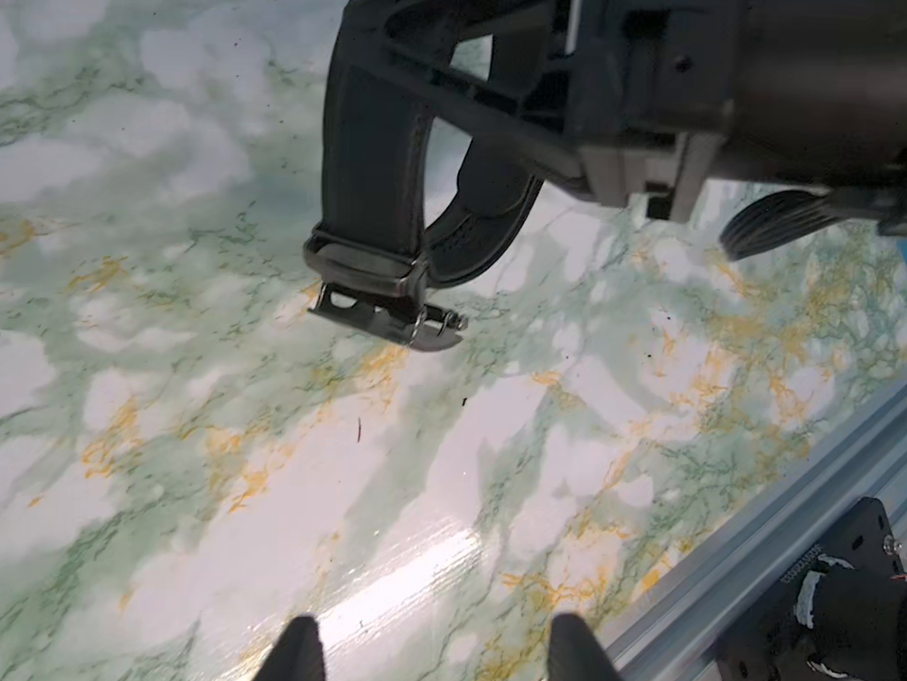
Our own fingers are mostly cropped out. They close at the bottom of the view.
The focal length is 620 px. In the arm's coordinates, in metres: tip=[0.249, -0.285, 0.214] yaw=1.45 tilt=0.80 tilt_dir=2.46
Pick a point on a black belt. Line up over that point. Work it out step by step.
Black belt: pixel (372, 248)
Spot straight below the gripper: (204, 506)
Error right in the image ≈ 0.028 m
Error up in the image ≈ 0.083 m
Image right, in the arm's axes = (cos(yaw), sin(yaw)) = (cos(1.45), sin(1.45)) = (0.121, 0.993)
Image up, in the arm's axes = (-sin(yaw), cos(yaw)) = (-0.993, 0.121)
Move = error right × image right + error up × image up = 0.028 × (0.121, 0.993) + 0.083 × (-0.993, 0.121) = (-0.079, 0.038) m
Goal = tip + move = (0.249, -0.285) + (-0.079, 0.038) = (0.170, -0.247) m
Length of the move = √((-0.079)² + 0.038²) = 0.088 m
Lined up already (within 0.02 m)? 0.088 ≥ 0.02, so no
